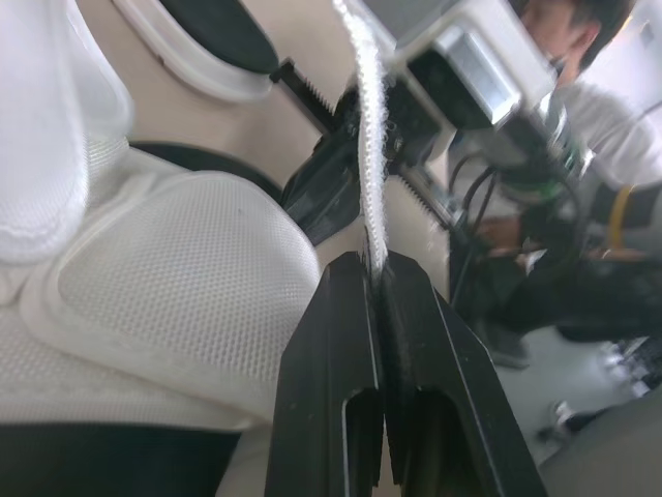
Question: How far into the scene is the point at [432, 129], counting from the camera? A rough figure will do.
Answer: 19 centimeters.

Question: is the white strap near [369, 134] closer than 15 centimeters to the camera
Answer: Yes.

Question: ok so the point at [218, 411] and the point at [479, 90], which one is further away from the camera in this shot
Answer: The point at [479, 90].

Question: Give me the range from the camera to the point at [129, 213]. A rough figure will do.
Answer: 10 centimeters.

